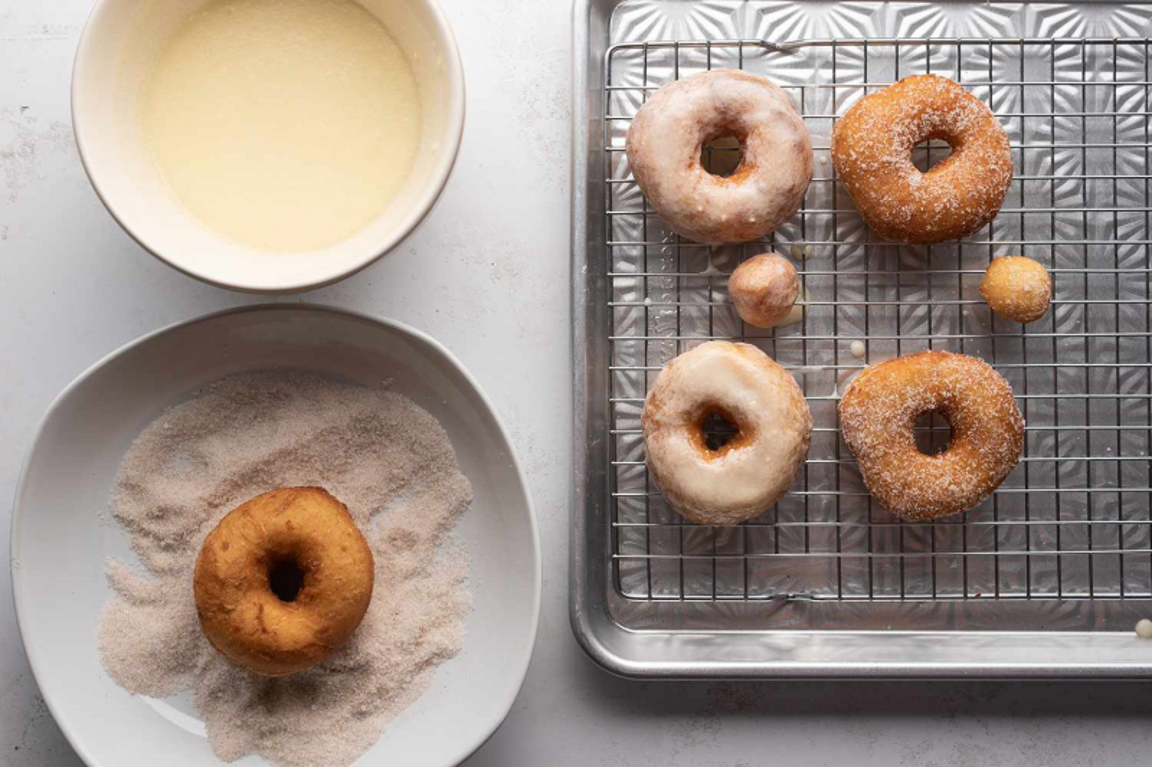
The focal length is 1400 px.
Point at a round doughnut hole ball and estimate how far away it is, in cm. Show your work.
Location: (1017, 288)
Edge pixels: (985, 272), (1050, 304)
Apparent span = sqrt((1050 - 985)**2 + (304 - 272)**2) = 72 px
Physical span ~ 3.3 cm
Distance from the camera = focal length * physical span / apparent span = 1400 * 3.3 / 72 = 64.2 cm
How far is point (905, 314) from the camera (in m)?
0.669
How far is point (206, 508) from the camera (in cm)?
65.1
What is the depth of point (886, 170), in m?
0.637
